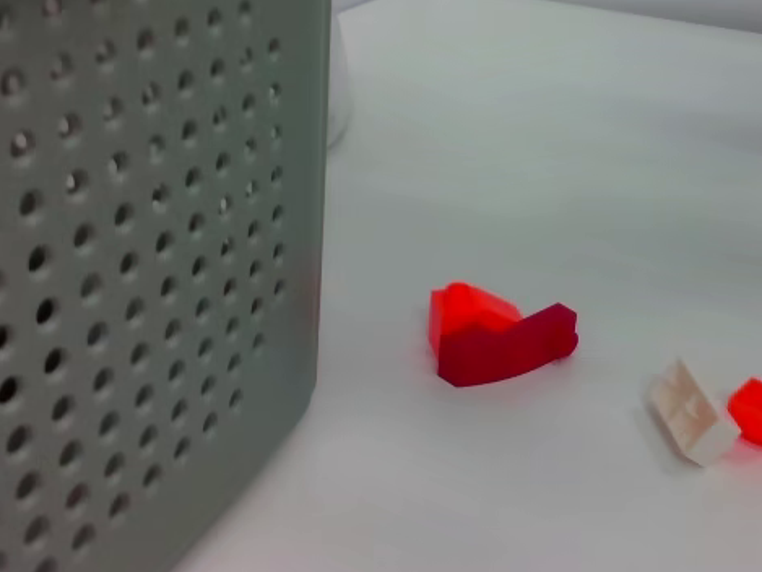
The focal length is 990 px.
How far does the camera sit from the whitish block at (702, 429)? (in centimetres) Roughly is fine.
29cm

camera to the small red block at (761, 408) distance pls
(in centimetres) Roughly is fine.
29cm

